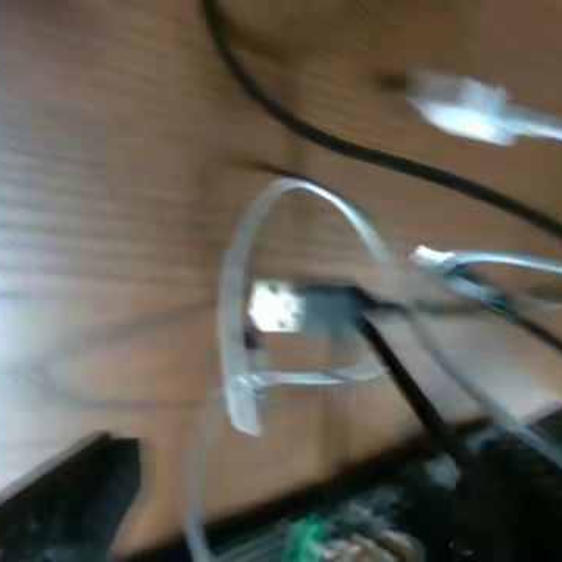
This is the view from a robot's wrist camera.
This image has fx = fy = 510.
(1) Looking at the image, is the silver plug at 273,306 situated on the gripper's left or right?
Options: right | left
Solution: left
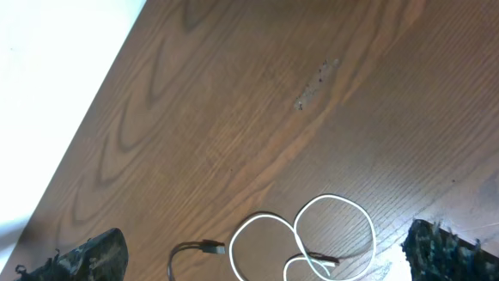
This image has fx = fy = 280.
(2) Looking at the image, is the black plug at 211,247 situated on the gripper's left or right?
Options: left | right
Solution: left
